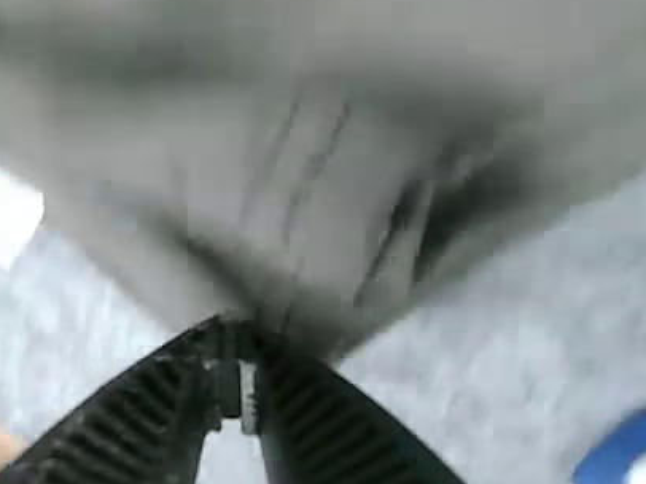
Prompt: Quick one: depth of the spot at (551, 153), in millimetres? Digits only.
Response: 143

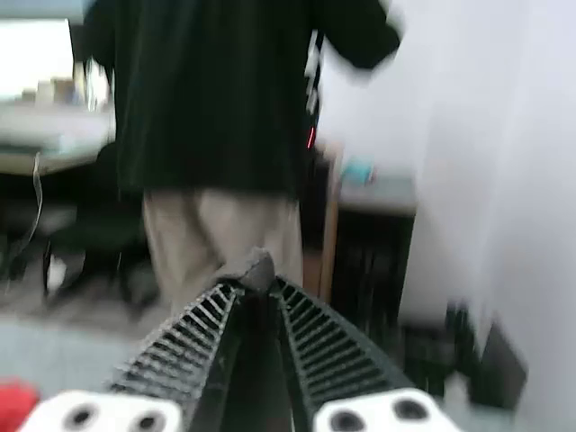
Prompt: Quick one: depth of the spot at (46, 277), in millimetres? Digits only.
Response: 1771

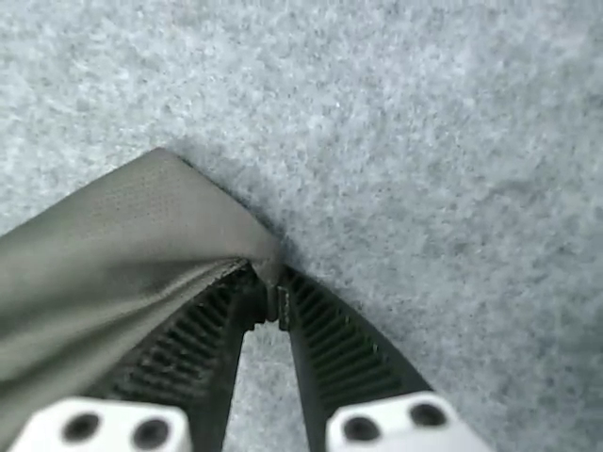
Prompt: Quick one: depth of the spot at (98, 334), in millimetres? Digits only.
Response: 132

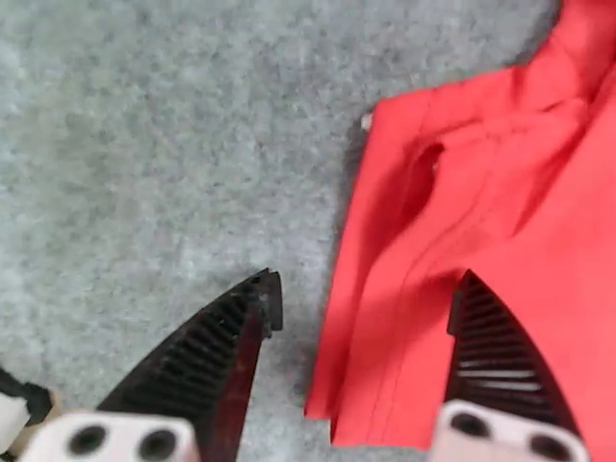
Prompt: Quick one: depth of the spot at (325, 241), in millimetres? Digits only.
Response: 125

